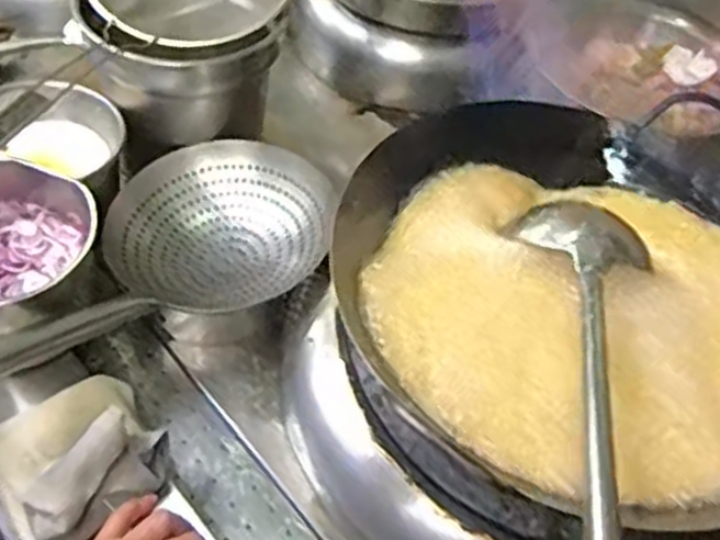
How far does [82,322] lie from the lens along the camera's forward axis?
0.731 meters

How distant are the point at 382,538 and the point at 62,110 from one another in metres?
0.570

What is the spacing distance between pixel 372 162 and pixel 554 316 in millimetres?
209

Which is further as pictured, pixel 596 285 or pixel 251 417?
pixel 251 417

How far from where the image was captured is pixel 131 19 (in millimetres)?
880

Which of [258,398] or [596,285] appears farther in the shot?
[258,398]

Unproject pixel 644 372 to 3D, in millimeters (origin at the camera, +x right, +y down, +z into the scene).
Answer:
(230, 83, 709)

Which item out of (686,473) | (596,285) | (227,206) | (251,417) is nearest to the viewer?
(686,473)

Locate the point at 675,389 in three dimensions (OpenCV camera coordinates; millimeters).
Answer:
(252, 95, 704)

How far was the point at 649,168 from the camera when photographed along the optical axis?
0.885 meters

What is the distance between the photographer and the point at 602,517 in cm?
55.3

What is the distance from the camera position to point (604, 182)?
35.35 inches

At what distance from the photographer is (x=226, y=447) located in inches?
31.62

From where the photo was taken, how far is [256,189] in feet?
3.024

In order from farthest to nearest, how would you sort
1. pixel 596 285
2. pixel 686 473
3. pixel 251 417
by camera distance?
1. pixel 251 417
2. pixel 596 285
3. pixel 686 473

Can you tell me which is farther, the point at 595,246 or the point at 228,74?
the point at 228,74

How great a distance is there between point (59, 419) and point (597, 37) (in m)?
0.709

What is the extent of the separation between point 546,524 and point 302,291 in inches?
12.07

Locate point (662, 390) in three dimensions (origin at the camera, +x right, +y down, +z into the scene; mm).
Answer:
(241, 96, 702)

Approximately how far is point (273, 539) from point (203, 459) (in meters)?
0.099

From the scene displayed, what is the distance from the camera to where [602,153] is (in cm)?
89.8

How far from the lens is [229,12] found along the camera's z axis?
0.930 metres

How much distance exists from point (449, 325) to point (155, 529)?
0.284 meters
